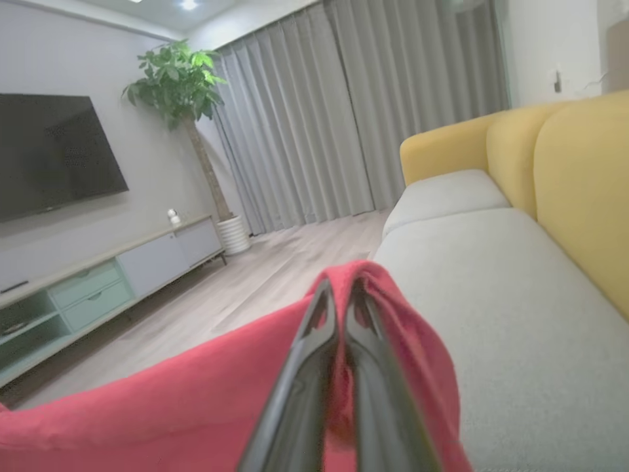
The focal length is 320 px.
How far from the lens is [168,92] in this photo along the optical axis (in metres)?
3.055

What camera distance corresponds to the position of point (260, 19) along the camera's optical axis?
340.3 cm

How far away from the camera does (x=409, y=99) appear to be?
127.72 inches

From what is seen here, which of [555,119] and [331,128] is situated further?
[331,128]

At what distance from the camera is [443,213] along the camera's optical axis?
4.463 feet

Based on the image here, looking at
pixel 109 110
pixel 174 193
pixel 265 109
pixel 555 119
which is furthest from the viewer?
pixel 265 109

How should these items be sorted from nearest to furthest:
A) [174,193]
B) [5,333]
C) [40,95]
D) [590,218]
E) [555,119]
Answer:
1. [590,218]
2. [555,119]
3. [5,333]
4. [40,95]
5. [174,193]

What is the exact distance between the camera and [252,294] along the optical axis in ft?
7.093

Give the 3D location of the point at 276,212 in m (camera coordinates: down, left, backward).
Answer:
(-0.285, 0.474, -4.118)

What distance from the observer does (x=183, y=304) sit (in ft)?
7.752

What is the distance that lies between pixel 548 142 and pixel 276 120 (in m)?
3.171

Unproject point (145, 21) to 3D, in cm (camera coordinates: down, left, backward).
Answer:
(-203.6, 160.2, -327.8)

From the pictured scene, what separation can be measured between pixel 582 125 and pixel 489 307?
0.529 m

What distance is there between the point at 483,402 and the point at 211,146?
3.910 meters

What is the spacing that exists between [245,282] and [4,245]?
142.1cm

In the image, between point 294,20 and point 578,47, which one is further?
point 294,20

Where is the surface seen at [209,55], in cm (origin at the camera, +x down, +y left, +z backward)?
(-185.3, 107.5, -352.2)

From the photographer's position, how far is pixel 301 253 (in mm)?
2801

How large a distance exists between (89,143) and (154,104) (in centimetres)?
87.5

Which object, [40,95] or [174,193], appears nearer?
[40,95]

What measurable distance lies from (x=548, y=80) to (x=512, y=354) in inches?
77.49

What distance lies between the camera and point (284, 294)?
198.5 centimetres

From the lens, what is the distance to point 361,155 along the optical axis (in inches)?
140.16
